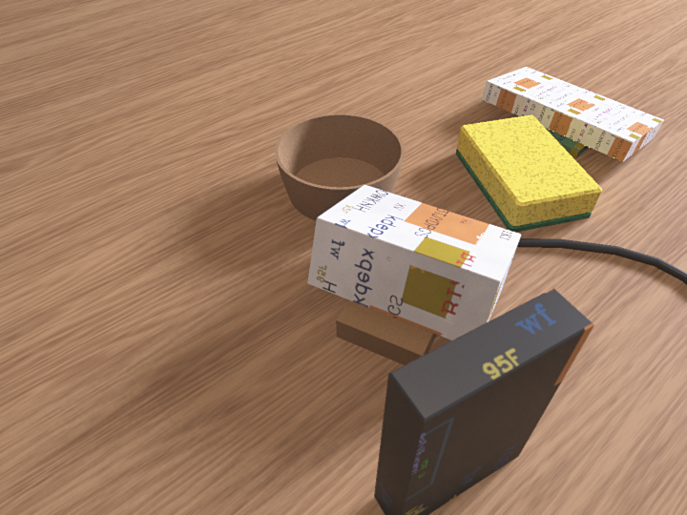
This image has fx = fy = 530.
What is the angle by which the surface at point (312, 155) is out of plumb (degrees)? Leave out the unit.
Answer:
13
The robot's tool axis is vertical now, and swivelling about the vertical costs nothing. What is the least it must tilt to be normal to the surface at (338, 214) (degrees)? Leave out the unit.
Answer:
19
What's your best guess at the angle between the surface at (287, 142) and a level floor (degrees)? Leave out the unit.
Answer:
82
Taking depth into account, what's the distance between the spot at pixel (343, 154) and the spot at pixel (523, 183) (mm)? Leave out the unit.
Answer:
154
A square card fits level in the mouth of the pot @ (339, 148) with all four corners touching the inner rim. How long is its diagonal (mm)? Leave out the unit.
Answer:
95
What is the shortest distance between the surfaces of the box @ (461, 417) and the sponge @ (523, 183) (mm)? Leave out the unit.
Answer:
161
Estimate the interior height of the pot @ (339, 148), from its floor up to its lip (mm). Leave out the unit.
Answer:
38
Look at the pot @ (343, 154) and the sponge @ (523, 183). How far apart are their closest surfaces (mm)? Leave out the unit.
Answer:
63
